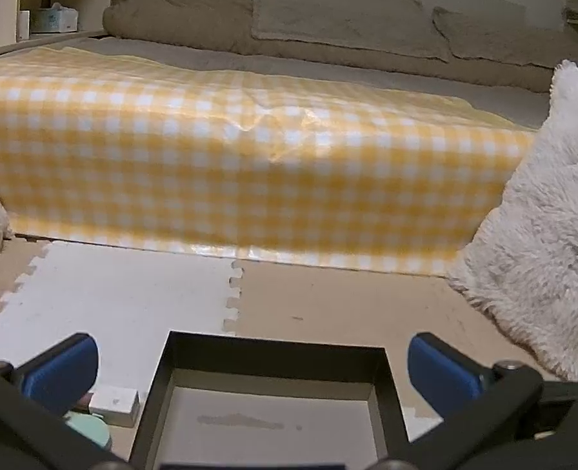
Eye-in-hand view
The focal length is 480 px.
The depth gap between the spot at (297, 288) and the farther spot at (498, 55) is one hundred centimetres.
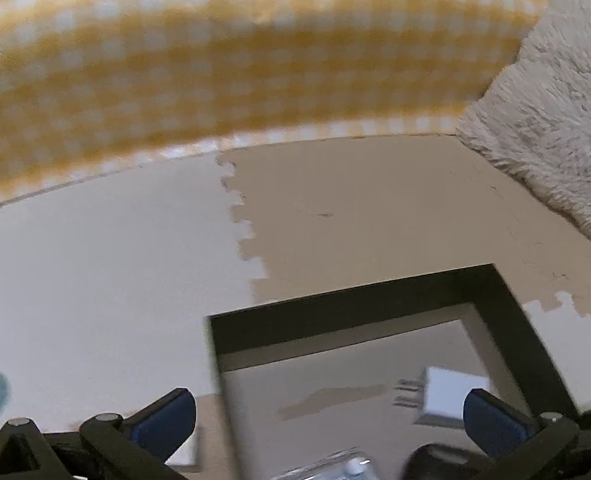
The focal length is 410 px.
The depth gap between the spot at (85, 237) and the farther spot at (351, 161) is nine centimetres.
